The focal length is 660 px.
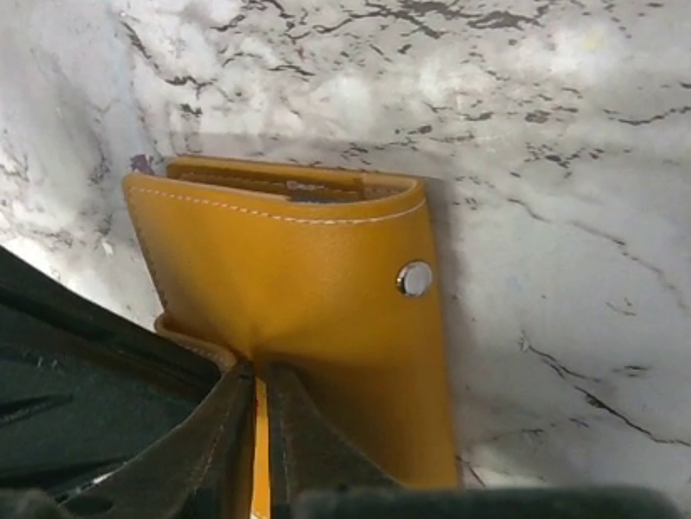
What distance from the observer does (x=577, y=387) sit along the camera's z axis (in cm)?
11.5

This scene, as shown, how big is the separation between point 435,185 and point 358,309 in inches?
1.01

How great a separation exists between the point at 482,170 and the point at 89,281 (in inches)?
6.50

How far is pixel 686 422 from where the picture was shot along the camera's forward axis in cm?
10.5

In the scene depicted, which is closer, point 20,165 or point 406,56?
point 406,56

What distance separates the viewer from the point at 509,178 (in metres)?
0.106

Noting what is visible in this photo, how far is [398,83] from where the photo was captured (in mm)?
111

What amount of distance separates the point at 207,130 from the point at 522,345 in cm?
8.2

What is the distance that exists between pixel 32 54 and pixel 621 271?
0.542ft

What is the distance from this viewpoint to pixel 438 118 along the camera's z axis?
109mm

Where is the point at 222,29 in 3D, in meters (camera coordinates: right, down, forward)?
(-0.025, -0.046, 0.131)

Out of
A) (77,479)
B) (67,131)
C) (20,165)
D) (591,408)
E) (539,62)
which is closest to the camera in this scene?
(539,62)

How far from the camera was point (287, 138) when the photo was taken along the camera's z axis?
13.3 cm

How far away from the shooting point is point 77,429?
13.3 centimetres

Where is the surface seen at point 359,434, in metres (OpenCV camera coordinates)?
(0.003, 0.036, 0.133)

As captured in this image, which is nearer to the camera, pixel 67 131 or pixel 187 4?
pixel 187 4

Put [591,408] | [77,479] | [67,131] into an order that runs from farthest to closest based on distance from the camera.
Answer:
[67,131] → [77,479] → [591,408]

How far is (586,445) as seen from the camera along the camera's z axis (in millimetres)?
120

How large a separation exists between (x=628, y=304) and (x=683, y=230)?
0.015 metres

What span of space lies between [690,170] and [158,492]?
0.078m

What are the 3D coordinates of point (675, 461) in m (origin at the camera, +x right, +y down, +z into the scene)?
(0.053, 0.033, 0.109)

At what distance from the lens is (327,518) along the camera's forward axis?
0.032 m

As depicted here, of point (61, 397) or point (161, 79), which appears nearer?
point (61, 397)
